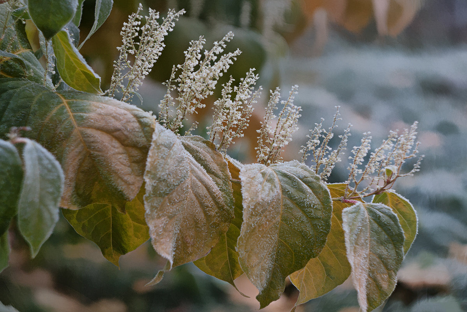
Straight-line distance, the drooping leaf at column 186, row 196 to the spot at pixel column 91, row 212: 11.4 cm.
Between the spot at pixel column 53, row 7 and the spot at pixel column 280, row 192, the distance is 22.8 cm.
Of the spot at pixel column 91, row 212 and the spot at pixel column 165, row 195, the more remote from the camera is the spot at pixel column 91, row 212.
